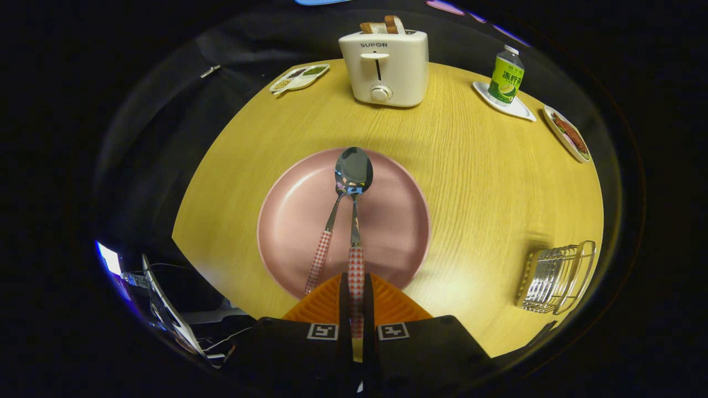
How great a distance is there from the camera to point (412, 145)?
0.783 feet

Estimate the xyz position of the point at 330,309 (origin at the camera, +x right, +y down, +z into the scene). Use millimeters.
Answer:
(-16, 66, 85)

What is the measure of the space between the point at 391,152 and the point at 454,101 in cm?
20.5

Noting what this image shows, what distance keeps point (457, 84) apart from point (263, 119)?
1.536ft

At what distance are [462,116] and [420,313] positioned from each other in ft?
1.092

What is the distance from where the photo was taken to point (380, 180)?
212 mm

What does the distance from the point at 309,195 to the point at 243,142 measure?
26.2 cm

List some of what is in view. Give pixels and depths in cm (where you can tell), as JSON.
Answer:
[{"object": "white toaster", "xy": [387, 69]}, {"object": "green bottle", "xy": [506, 77]}, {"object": "wire cutlery holder", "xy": [556, 276]}, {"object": "spoon", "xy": [354, 170]}, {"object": "pink plate", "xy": [287, 221], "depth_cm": 21.7}, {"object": "fork", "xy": [319, 265], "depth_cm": 18.7}]

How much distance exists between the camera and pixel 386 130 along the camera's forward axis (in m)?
0.256

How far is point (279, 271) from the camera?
18.8cm

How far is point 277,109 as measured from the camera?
0.344 metres

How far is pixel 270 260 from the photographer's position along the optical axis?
19.2 centimetres

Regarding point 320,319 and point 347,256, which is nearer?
point 320,319

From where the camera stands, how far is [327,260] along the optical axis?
193 millimetres

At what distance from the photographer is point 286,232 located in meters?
0.212

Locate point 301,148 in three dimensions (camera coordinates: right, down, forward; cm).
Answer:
(-9.6, -10.9, 27.4)

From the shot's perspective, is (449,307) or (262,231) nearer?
(449,307)

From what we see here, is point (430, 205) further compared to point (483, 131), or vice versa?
point (483, 131)
